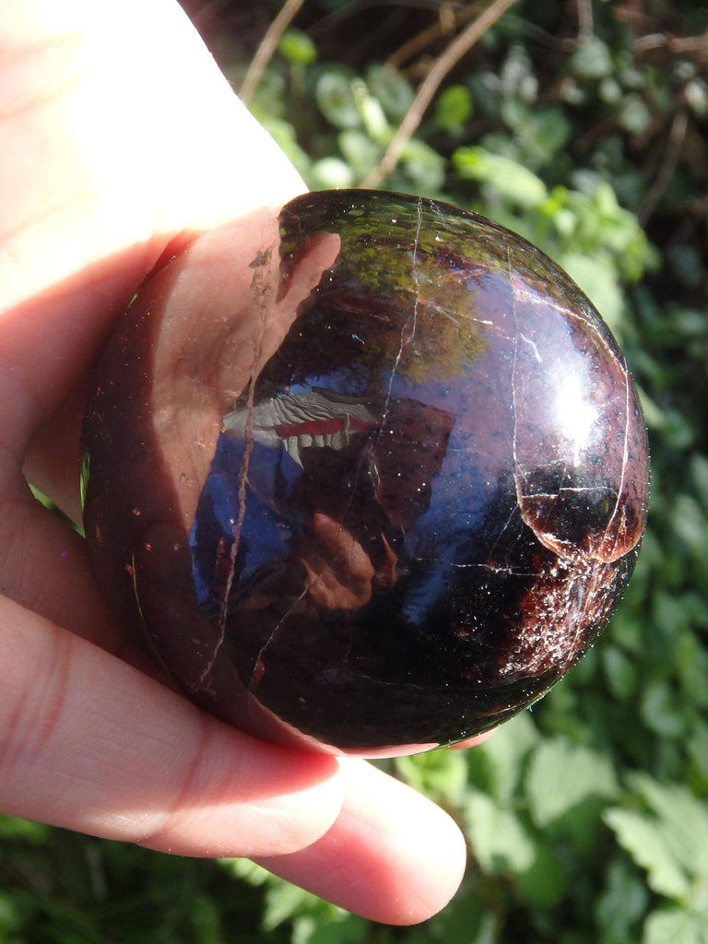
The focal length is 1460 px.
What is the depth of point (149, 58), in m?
0.36
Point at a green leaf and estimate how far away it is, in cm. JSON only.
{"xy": [650, 851], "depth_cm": 39.0}
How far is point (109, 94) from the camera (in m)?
0.34
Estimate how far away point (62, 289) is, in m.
0.33
